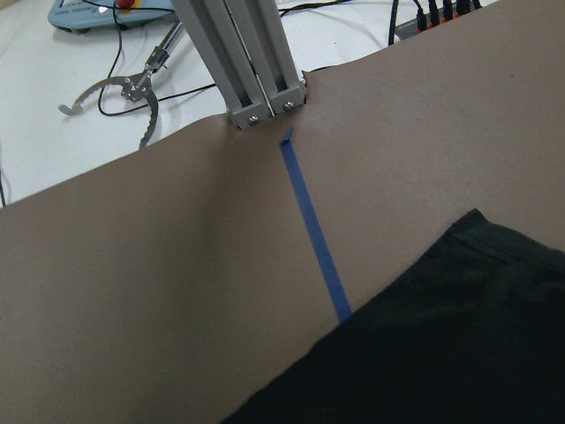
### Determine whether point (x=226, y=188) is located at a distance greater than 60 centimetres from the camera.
no

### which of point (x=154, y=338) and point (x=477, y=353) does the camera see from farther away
point (x=154, y=338)

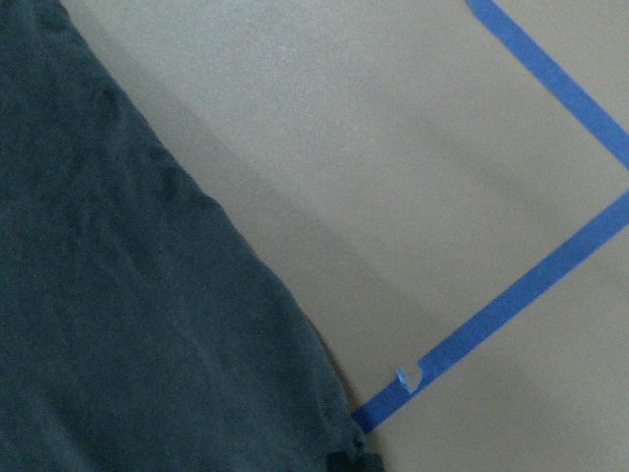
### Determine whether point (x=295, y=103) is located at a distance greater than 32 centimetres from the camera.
no

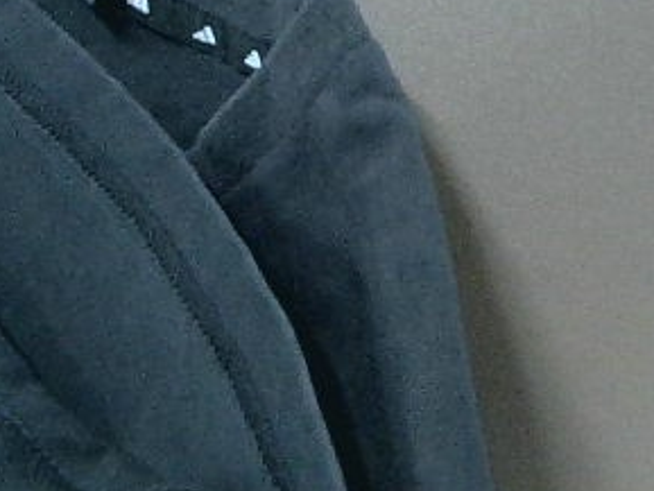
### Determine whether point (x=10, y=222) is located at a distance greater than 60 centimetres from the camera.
no

